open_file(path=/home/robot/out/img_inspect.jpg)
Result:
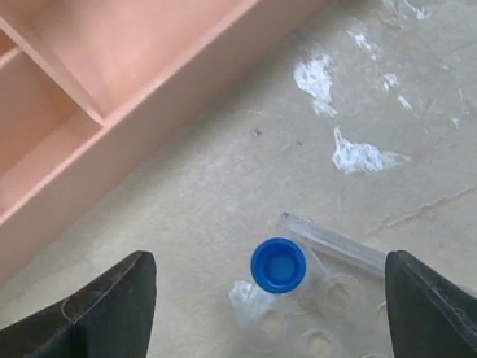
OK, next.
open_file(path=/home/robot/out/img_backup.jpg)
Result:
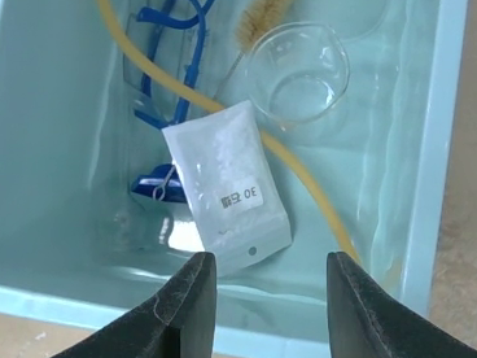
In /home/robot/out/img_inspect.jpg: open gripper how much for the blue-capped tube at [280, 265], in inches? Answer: 0.5 in or so.
